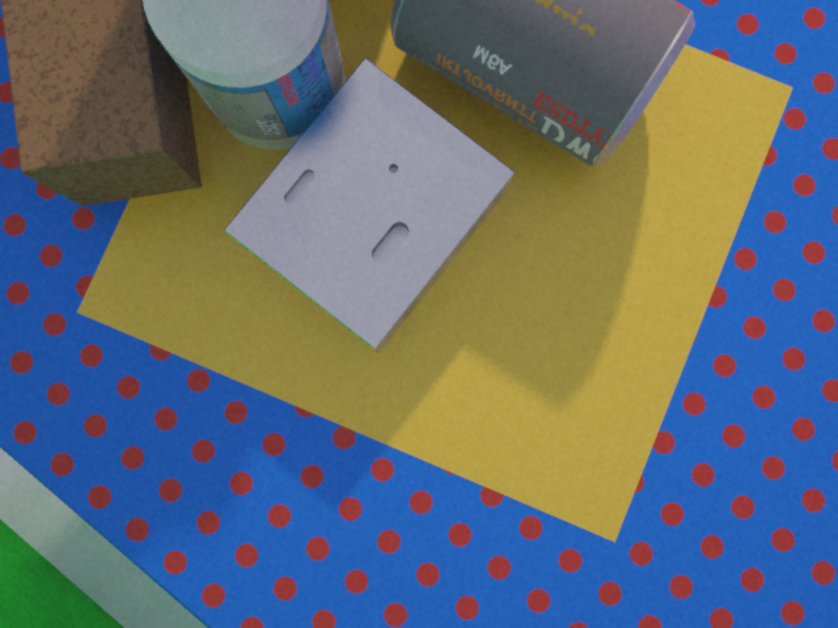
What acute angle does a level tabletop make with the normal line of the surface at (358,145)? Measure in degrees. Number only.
90
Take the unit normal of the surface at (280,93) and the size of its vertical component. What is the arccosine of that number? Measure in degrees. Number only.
90
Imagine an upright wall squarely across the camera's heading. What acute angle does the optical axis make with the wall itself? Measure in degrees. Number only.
5
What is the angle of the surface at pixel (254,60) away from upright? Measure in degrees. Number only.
36
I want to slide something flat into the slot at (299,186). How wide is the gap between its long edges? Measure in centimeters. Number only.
0.5
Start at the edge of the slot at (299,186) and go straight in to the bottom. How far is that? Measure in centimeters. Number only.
0.5
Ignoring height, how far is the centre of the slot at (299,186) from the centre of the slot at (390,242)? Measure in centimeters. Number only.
4.5
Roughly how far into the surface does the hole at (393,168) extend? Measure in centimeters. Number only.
0.5
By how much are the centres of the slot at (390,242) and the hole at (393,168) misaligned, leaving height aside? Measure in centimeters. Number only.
3.2
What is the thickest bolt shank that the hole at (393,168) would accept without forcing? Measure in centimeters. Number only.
0.4
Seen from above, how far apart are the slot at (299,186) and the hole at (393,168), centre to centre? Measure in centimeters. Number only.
4.0
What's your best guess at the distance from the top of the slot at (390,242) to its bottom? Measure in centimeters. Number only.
0.9
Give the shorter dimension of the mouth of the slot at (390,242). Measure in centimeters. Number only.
0.8
